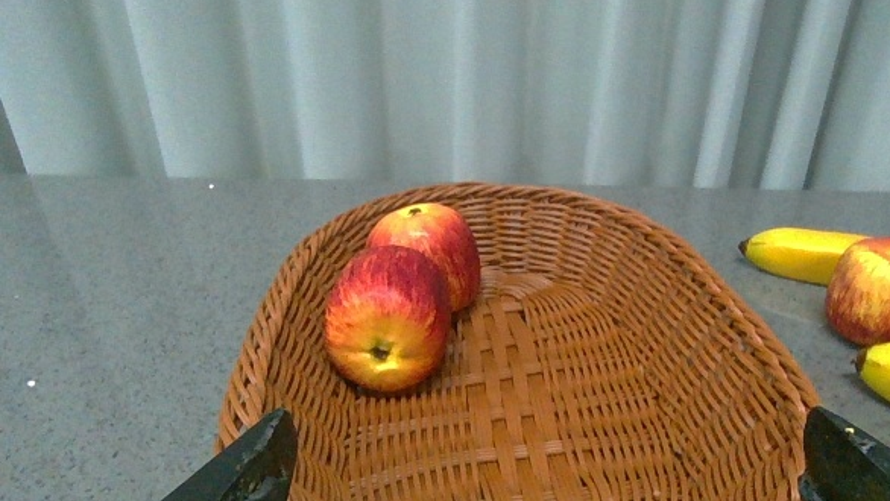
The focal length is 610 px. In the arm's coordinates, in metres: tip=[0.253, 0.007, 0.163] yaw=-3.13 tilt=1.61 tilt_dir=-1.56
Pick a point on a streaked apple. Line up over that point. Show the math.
Streaked apple: at (388, 319)
Going straight down, the gripper lands: below the image
Offset right in the image: about -0.054 m
Offset up in the image: about 0.174 m
Image right, in the arm's axes = (cos(yaw), sin(yaw)) = (cos(-3.13), sin(-3.13)) = (-1.000, -0.012)
Image up, in the arm's axes = (-sin(yaw), cos(yaw)) = (0.012, -1.000)
Move = offset right * image right + offset up * image up = -0.054 * (-1.000, -0.012) + 0.174 * (0.012, -1.000) = (0.056, -0.173) m
Goal = tip + move = (0.253, 0.007) + (0.056, -0.173) = (0.309, -0.166) m
Length of the move = sqrt(0.056^2 + (-0.173)^2) = 0.182 m
Lined up before the move (within 0.02 m)? 0.182 >= 0.02, so no
